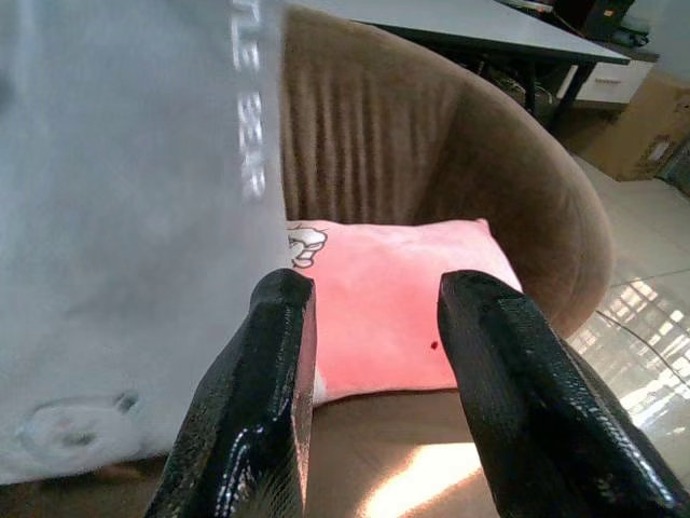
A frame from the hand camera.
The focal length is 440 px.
quick check: the point at column 305, row 263 or the point at column 373, row 78 closer to cam?
=> point at column 305, row 263
Please tell me the depth of the point at column 466, row 108 as seen from the camera. In millimetres, please. Roughly is fine.
=> 642
Can you tell how far the point at column 516, row 164 is from the camera? In millimetres, please. Roughly is fine.
=> 614
Looking at this photo, what's the depth of the point at column 341, row 384? In millimetres, please. Roughly is fine.
=> 426
From this vantage point, how far off is the point at column 383, row 64? In millimetres, please. Roughly is fine.
=> 622
What depth would a depth sensor at the camera report for the point at column 584, row 51? In millimetres, please. Roughly is fine.
=> 937
Not the pixel distance, the real one: how far is the point at column 373, row 78 from the point at column 516, row 164? In millimetres, please. Roughly is fine.
=> 236
